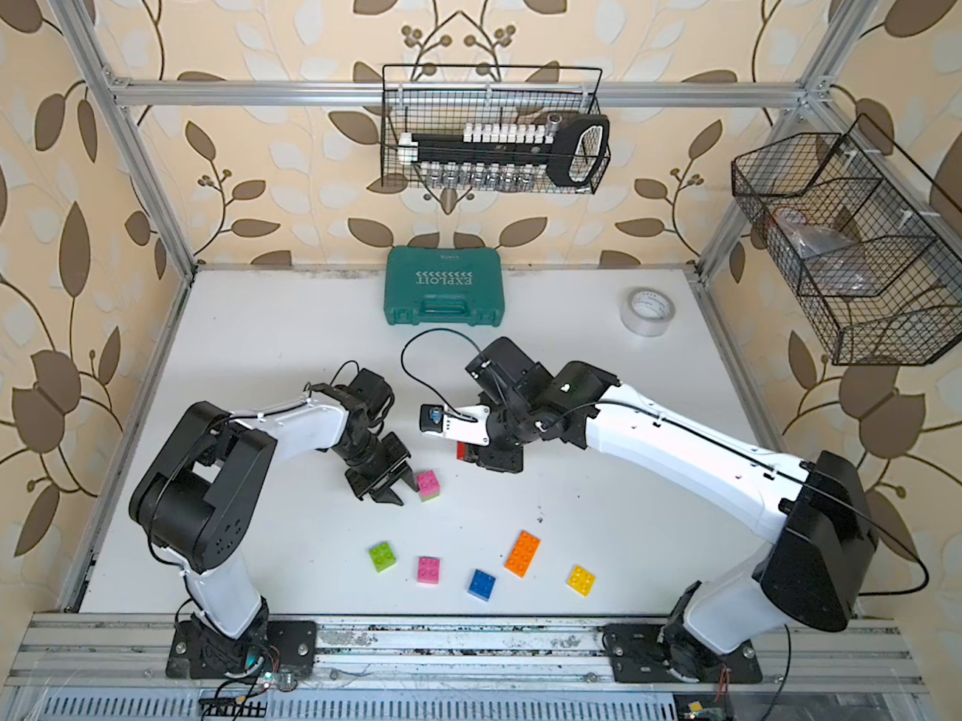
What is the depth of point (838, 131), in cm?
84.2
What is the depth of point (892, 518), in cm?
78.7
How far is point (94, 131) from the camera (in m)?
0.940
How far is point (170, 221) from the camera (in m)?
1.152
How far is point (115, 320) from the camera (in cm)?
99.7
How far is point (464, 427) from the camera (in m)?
0.700
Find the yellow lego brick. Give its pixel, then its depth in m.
(580, 579), 0.814 m
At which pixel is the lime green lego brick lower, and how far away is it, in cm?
(382, 556), 82.4 cm
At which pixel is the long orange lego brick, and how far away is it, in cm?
(522, 549), 83.8 cm
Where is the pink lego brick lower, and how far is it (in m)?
(428, 566), 0.820 m
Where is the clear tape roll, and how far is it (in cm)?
(646, 311), 114.4 cm
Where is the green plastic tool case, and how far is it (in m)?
(423, 285), 1.142 m
